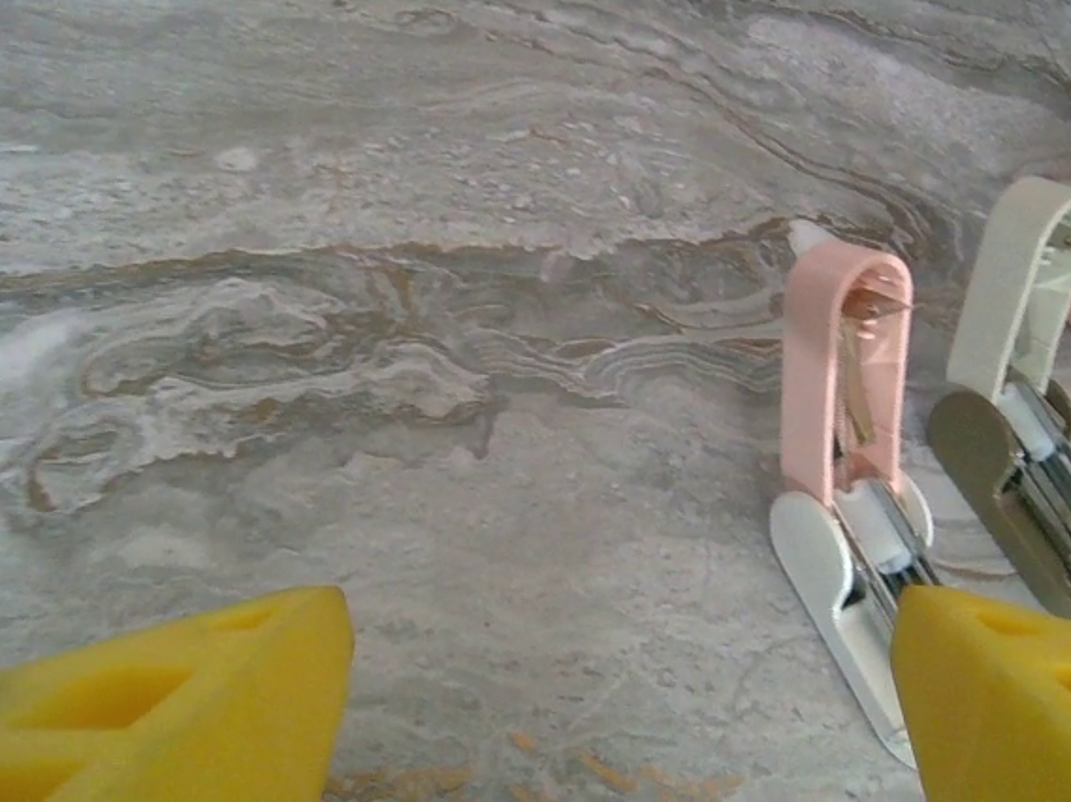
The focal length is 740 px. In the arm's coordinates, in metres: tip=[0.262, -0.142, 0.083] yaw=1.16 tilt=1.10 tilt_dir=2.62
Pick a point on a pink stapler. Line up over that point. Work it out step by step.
Pink stapler: pixel (851, 524)
Spot straight below the gripper: (548, 729)
Error right in the picture: about 0.064 m
Error up in the picture: about 0.041 m
Picture right, in the arm's axes = (cos(yaw), sin(yaw)) = (cos(1.16), sin(1.16)) = (0.399, 0.917)
Picture up, in the arm's axes = (-sin(yaw), cos(yaw)) = (-0.917, 0.399)
Move = error right * picture right + error up * picture up = 0.064 * (0.399, 0.917) + 0.041 * (-0.917, 0.399) = (-0.012, 0.075) m
Target = tip + move = (0.262, -0.142) + (-0.012, 0.075) = (0.250, -0.067) m
Length of the move = sqrt((-0.012)^2 + 0.075^2) = 0.076 m
Already lined up (within 0.02 m)? 0.076 >= 0.02, so no
